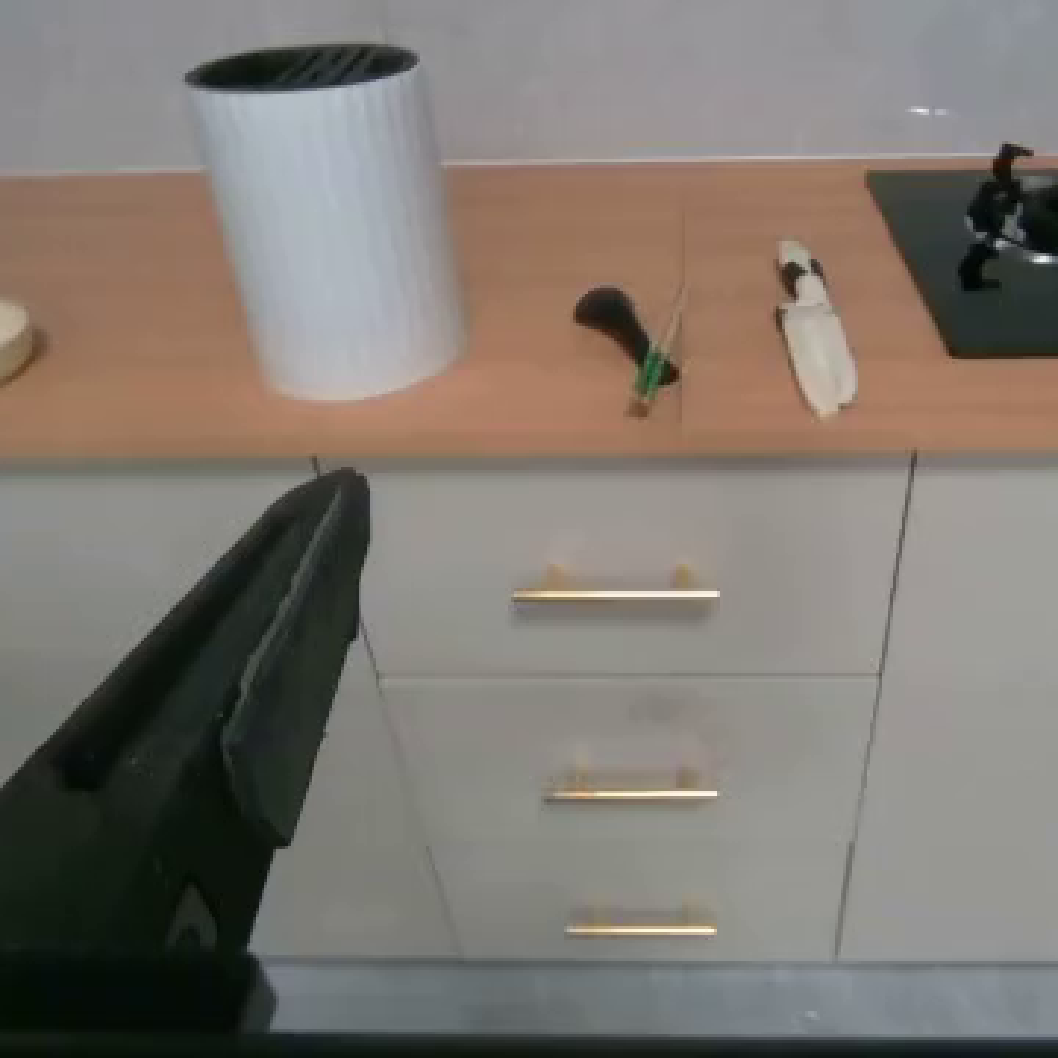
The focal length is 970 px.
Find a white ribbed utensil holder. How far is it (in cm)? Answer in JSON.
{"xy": [312, 121], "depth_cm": 52.1}
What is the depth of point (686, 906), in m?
0.93
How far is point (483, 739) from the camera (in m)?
0.77
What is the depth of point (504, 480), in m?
0.62
